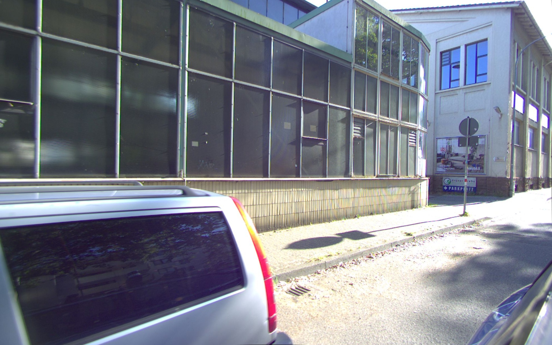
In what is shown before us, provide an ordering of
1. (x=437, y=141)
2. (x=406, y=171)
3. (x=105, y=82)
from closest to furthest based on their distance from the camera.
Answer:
(x=105, y=82) → (x=406, y=171) → (x=437, y=141)

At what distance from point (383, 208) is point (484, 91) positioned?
592 inches

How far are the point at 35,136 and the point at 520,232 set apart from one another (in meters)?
10.4

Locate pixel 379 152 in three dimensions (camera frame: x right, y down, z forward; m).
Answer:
(3.45, -0.51, 9.16)

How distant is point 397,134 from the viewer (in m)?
9.85

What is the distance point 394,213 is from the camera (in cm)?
893

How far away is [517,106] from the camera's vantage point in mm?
18723

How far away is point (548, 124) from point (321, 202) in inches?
1174

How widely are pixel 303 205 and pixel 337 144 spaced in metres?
2.49

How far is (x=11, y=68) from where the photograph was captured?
148 inches

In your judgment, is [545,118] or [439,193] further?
[545,118]

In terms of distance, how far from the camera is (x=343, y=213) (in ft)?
26.0

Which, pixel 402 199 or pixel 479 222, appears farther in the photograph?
pixel 402 199

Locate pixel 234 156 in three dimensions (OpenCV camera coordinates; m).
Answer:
(-0.77, -0.25, 5.84)

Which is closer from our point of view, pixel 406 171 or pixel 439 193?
pixel 406 171

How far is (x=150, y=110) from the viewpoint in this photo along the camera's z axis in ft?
15.8

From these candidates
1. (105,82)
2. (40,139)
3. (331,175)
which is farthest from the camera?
(331,175)

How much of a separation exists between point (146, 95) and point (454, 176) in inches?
824

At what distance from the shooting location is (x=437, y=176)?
67.4 feet

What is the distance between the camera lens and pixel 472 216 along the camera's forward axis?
8.97m

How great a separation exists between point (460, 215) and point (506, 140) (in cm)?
1223

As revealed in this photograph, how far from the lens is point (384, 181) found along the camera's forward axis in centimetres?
919

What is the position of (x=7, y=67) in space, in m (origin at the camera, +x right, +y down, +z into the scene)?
(-3.47, -1.28, 3.74)
